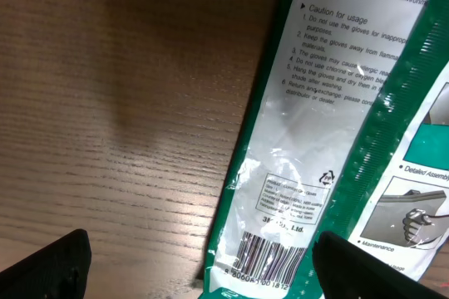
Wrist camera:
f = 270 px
Input: Let's figure out how wide the barcode at x=268, y=262 is. Give it in centimeters.
Output: 3.4 cm
